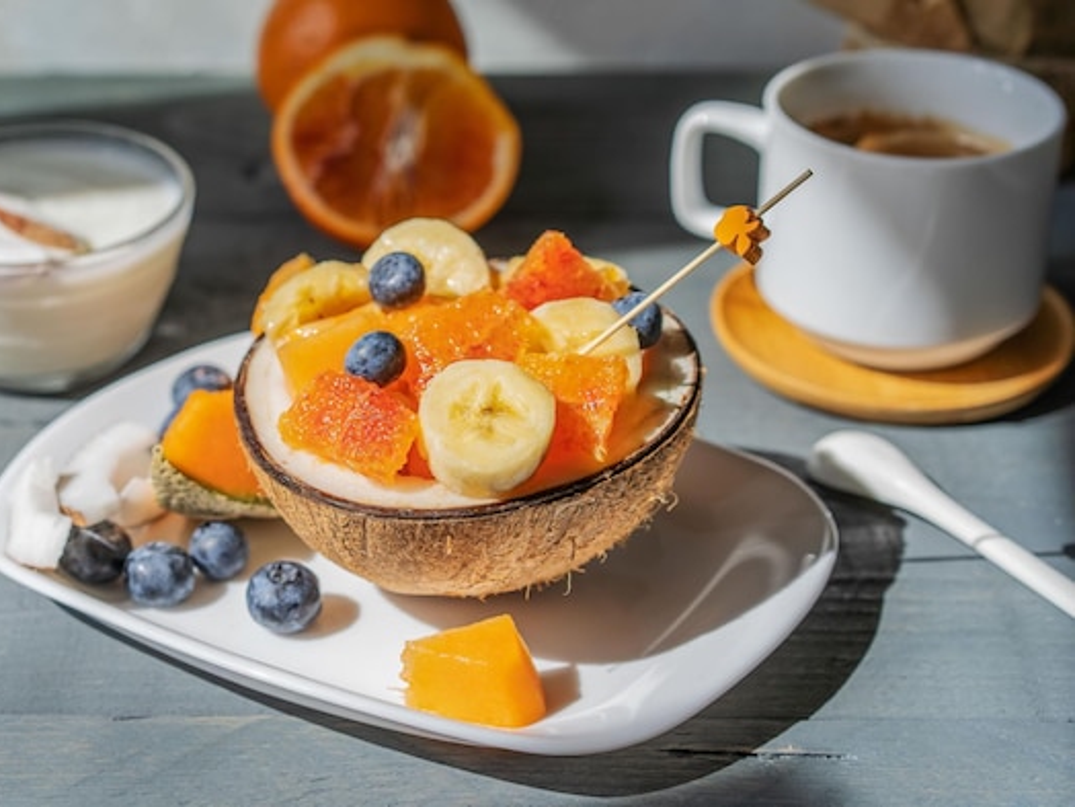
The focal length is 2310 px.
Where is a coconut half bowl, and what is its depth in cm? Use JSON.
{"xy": [458, 524], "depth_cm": 57.1}
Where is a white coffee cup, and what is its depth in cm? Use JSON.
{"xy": [893, 210], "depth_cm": 68.5}
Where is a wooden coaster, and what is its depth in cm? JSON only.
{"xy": [891, 389], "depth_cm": 71.2}
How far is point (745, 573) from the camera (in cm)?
61.9
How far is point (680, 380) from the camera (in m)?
0.607
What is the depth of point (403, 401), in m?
0.586
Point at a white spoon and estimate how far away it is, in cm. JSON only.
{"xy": [928, 504], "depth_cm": 65.1}
